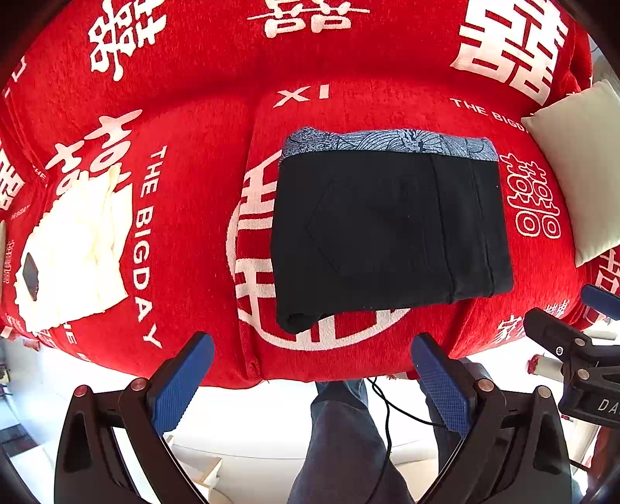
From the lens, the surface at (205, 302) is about 0.296 m away.
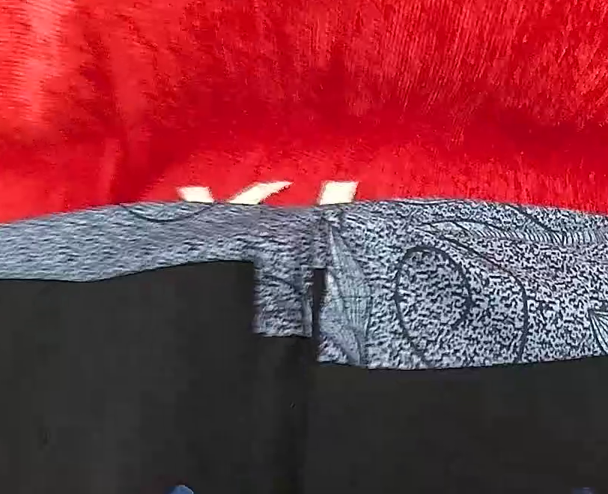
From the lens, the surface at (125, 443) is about 0.164 m away.
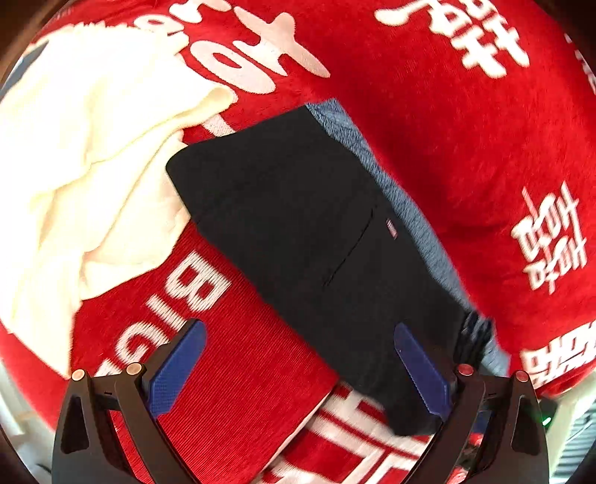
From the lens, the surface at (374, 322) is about 0.185 m away.
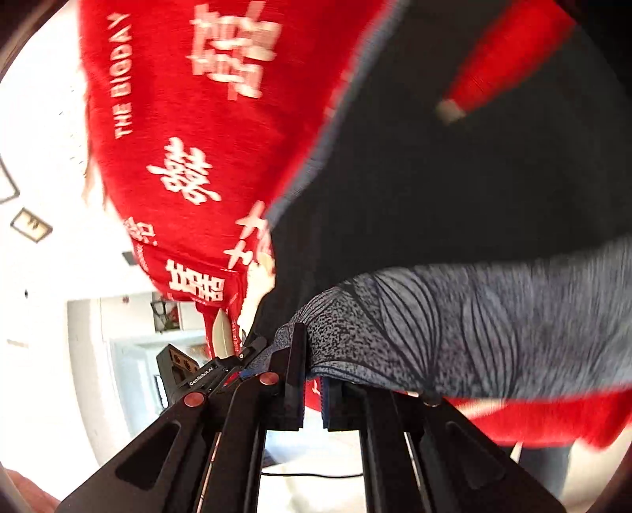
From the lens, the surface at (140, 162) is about 0.427 m away.
